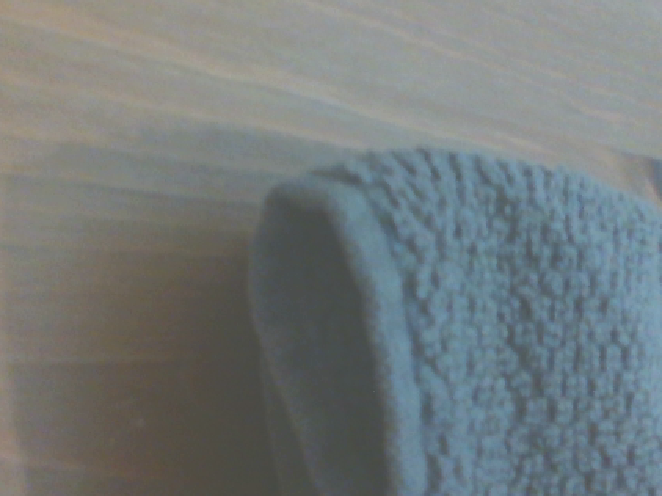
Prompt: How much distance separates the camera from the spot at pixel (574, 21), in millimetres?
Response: 225

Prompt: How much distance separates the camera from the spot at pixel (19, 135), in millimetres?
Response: 121

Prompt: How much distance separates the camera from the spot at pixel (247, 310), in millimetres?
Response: 143

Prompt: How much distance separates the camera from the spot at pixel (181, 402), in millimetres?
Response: 133

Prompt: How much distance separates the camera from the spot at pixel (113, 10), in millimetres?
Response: 133

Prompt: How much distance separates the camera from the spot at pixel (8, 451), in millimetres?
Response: 114

